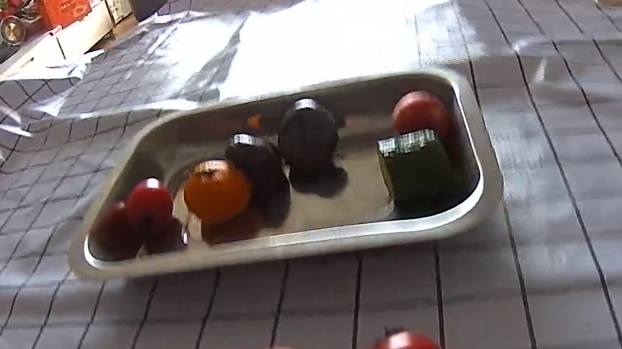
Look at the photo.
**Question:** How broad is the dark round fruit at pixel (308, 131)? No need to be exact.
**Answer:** Looks like 4 cm.

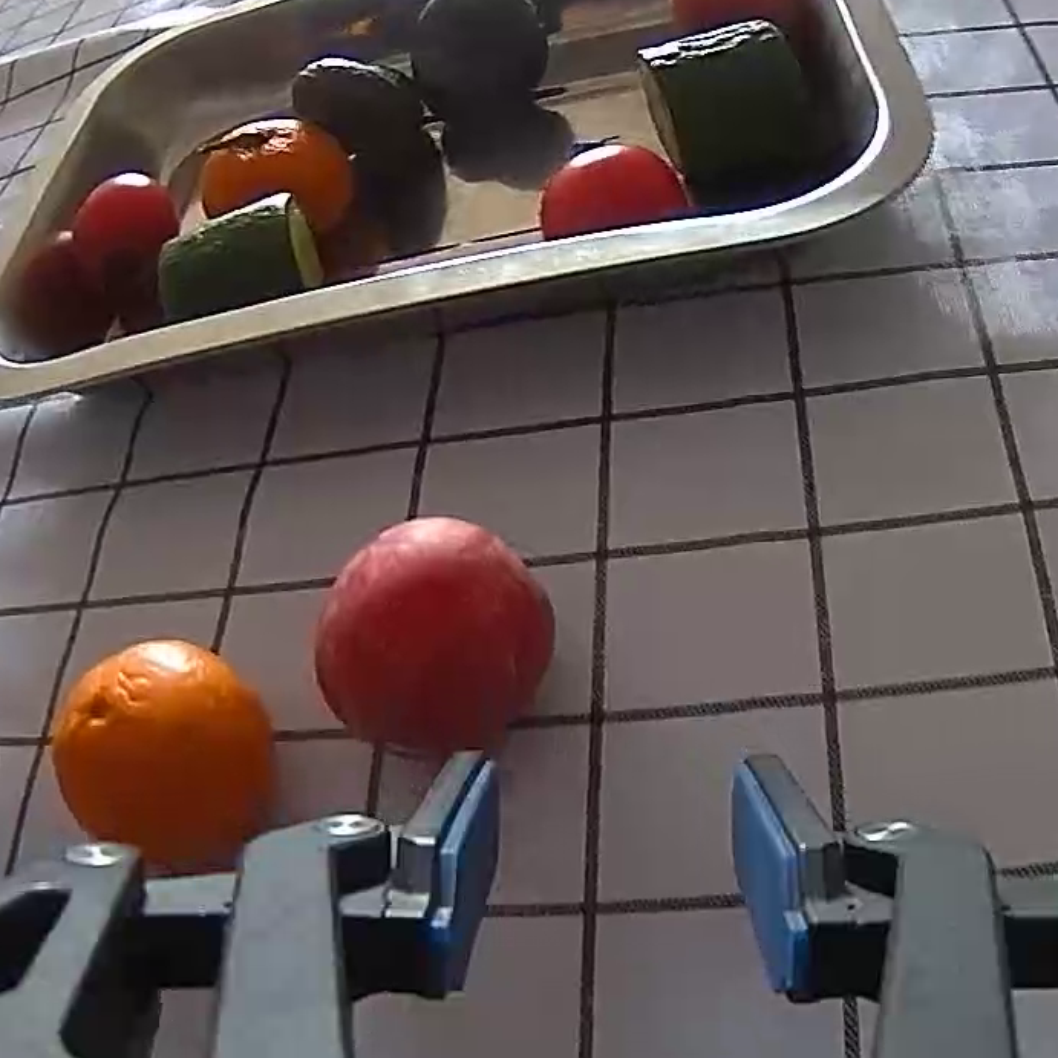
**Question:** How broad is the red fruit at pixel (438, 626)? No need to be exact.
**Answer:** Looks like 4 cm.

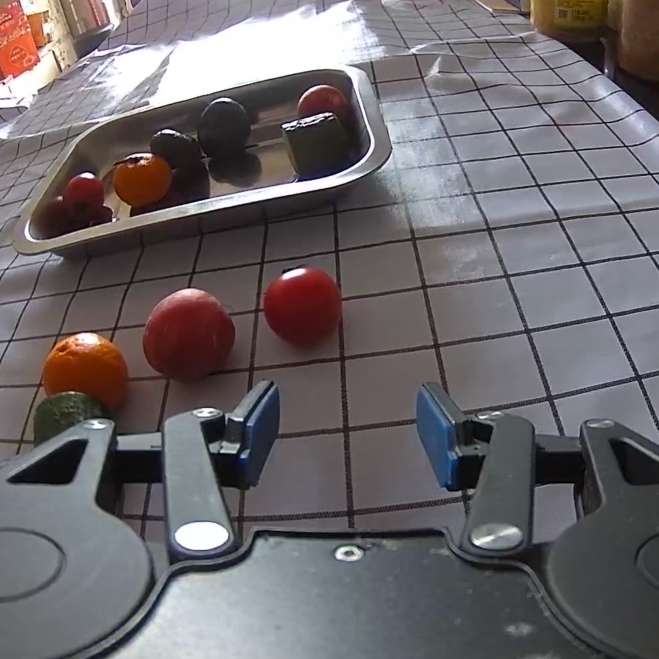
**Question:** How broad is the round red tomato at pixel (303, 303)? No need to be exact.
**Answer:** Looks like 3 cm.

